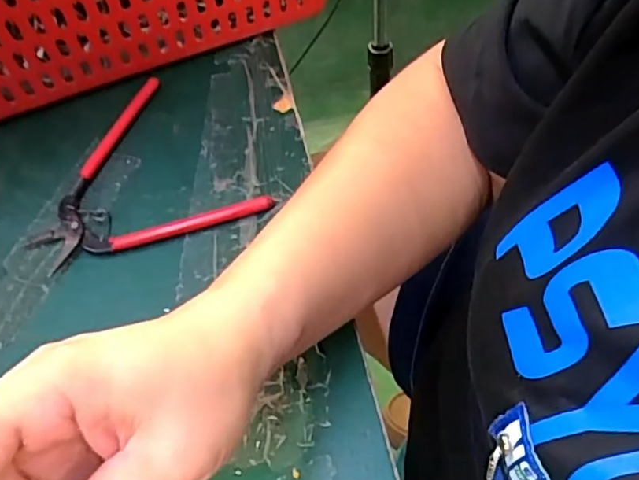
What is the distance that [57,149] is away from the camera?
1.393 ft

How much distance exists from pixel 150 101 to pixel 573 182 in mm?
332

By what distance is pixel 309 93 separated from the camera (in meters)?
1.494

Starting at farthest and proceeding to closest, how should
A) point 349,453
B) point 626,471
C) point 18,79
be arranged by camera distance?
1. point 18,79
2. point 349,453
3. point 626,471

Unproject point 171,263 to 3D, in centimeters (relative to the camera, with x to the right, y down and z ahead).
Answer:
(-8.8, 1.4, 35.3)

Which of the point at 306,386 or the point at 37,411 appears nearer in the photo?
the point at 37,411

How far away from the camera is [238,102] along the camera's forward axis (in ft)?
1.393

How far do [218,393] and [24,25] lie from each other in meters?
0.296

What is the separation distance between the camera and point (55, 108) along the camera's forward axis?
1.436ft

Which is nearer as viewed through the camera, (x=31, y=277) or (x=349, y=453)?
(x=349, y=453)

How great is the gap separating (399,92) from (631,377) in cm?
19.0

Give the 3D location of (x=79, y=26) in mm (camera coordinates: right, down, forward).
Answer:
(-156, -139, 387)

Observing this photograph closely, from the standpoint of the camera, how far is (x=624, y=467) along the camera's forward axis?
6.57 inches

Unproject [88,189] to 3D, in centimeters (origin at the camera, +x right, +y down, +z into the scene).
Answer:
(-15.3, -3.4, 39.2)

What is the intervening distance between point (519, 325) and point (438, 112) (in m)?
0.131

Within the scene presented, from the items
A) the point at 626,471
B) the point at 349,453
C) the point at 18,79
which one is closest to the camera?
the point at 626,471

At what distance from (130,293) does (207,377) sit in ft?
0.549

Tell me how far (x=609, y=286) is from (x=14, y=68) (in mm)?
385

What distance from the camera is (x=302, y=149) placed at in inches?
15.70

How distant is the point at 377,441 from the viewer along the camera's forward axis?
0.281m

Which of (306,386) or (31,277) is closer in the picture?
(306,386)

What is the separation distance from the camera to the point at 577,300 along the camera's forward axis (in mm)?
186

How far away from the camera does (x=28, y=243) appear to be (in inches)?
14.52
